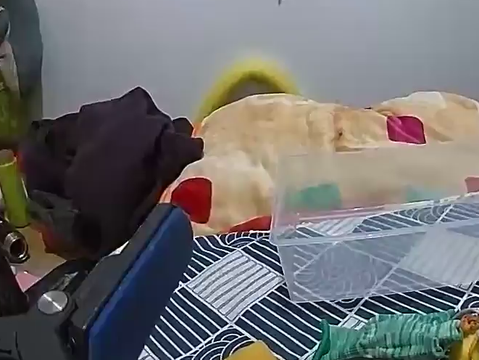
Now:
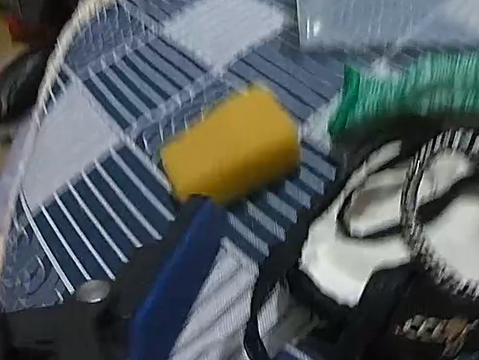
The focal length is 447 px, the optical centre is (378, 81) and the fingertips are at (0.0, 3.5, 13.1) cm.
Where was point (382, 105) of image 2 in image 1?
[342, 355]
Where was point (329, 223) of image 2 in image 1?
out of view
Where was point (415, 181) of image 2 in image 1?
out of view
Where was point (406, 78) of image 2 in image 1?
[358, 336]
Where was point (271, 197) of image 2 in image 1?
out of view
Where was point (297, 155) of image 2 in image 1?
out of view
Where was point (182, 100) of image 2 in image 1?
[206, 341]
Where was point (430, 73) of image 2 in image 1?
[372, 335]
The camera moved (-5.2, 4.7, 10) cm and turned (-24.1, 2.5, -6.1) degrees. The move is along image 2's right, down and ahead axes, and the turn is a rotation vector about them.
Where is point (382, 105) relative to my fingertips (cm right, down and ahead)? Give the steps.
Same point in image 1: (342, 355)
Lens distortion: too large to triangulate
Depth ≈ 21.2 cm
Right of the camera = (x − centre x) × depth / focal length = (382 − 378) × 21.2 / 447 = 0.2 cm
Down from the camera = (y − centre y) × depth / focal length = (105 − 81) × 21.2 / 447 = 1.1 cm
Offset = (right, down, depth) − fingertips = (0.2, 1.1, 21.2) − (0.0, 3.5, 13.1) = (0.2, -2.4, 8.1) cm
If I closed now, would that point be between the fingertips? no
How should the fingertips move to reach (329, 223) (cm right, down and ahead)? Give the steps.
Same point in image 1: out of view, so can't triangulate
Depth ≈ 18.5 cm
Right of the camera ≈ -2.1 cm
Down from the camera ≈ 6.1 cm
Offset = (right, down, depth) − fingertips = (-2.1, 6.1, 18.5) − (0.0, 3.5, 13.1) = (-2.1, 2.6, 5.4) cm
If I closed now, would that point be between the fingertips? no
